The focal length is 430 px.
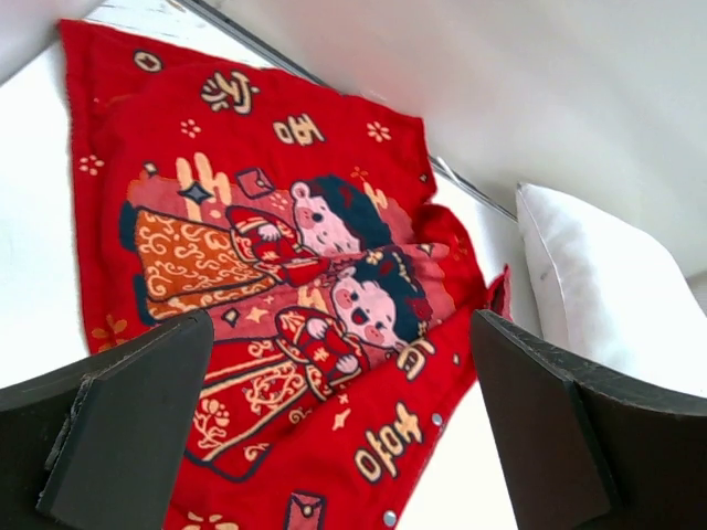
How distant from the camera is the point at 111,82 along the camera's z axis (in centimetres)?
48.2

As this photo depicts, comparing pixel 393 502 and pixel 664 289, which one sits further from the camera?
pixel 664 289

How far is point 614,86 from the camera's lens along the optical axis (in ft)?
2.03

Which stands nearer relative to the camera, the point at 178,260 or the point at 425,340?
the point at 178,260

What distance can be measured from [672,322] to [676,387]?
10.0cm

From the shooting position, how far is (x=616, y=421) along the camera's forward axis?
6.7cm

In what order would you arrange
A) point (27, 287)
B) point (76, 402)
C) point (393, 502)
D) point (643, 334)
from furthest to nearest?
point (643, 334), point (393, 502), point (27, 287), point (76, 402)

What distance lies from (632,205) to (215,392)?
0.78 meters

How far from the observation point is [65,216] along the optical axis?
1.348 ft

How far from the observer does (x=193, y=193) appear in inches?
19.28

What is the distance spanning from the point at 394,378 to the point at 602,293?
13.37 inches

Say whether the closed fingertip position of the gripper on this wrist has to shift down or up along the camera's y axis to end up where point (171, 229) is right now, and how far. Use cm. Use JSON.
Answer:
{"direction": "up", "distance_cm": 6.1}

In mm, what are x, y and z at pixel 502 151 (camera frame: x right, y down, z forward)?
(254, -209, 754)

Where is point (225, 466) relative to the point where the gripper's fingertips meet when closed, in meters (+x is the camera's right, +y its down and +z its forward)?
(-0.107, 0.152, 0.221)

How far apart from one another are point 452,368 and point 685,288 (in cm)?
44.2

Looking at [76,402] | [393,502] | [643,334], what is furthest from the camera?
[643,334]

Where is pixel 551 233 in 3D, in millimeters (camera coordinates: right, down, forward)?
(310, -60, 684)

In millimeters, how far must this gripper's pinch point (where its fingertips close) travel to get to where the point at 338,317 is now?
374

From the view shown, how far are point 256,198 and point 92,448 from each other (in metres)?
0.47

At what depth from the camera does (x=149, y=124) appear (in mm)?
490

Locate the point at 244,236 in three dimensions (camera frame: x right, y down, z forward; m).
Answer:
(-0.130, -0.040, 0.500)

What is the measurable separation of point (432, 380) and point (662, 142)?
21.03 inches

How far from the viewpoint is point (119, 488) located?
0.303 ft

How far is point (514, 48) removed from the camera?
23.85 inches

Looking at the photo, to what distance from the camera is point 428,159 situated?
0.71 m

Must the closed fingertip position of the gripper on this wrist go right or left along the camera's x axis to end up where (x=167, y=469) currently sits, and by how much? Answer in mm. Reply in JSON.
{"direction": "left", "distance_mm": 45}
